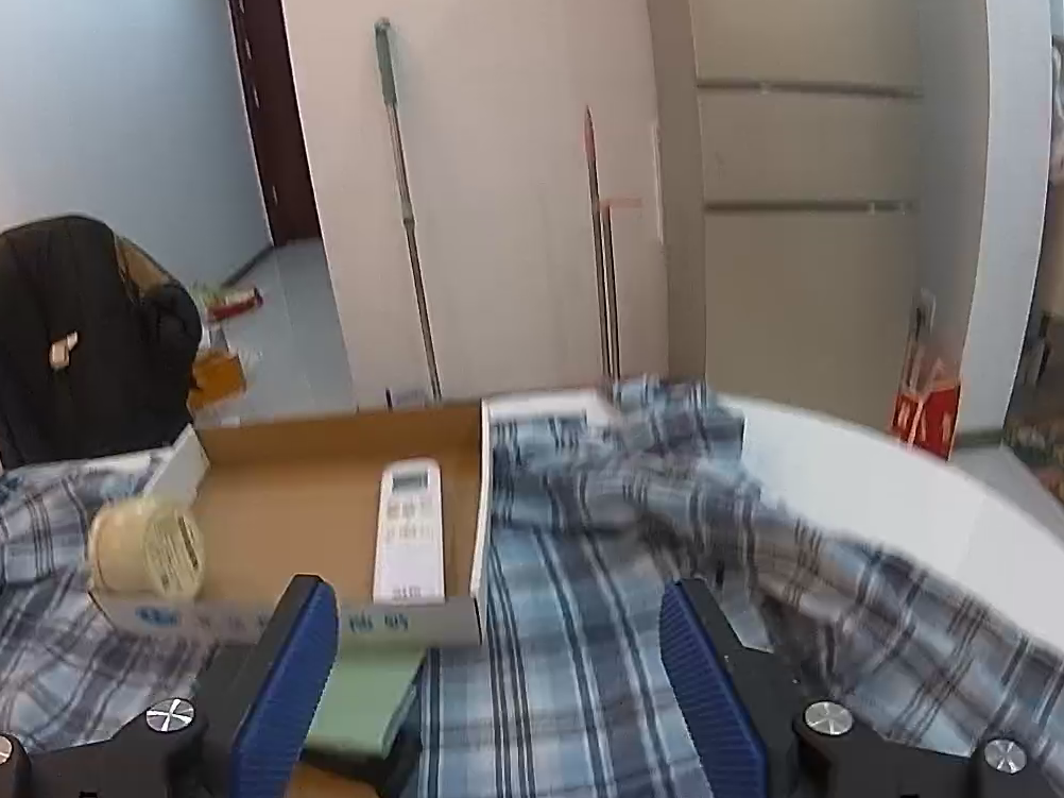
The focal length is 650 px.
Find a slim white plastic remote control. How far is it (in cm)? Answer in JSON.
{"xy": [409, 528], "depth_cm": 39.1}
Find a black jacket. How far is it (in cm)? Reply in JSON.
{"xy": [70, 337], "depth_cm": 132.2}
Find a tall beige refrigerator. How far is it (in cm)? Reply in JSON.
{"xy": [803, 61], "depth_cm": 101.4}
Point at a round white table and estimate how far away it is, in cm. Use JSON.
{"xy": [1026, 560], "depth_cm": 30.6}
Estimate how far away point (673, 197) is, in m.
1.463
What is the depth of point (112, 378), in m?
1.374
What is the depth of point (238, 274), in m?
3.787
